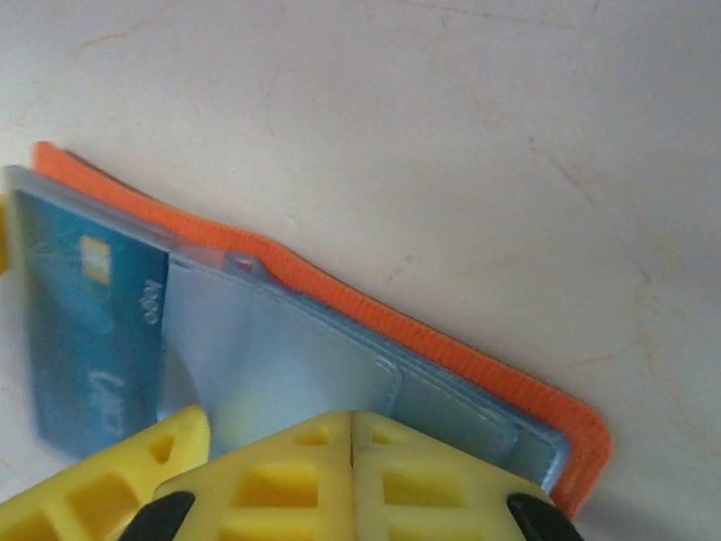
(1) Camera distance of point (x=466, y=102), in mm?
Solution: 77 millimeters, roughly.
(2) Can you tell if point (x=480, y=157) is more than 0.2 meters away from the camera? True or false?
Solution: False.
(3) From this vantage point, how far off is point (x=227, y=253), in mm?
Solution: Looks like 108 millimeters.
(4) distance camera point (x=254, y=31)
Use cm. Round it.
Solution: The camera is 9 centimeters from point (x=254, y=31).
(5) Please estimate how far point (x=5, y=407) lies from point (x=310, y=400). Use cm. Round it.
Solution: Around 18 centimeters, point to point.
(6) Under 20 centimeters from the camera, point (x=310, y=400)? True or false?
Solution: True.
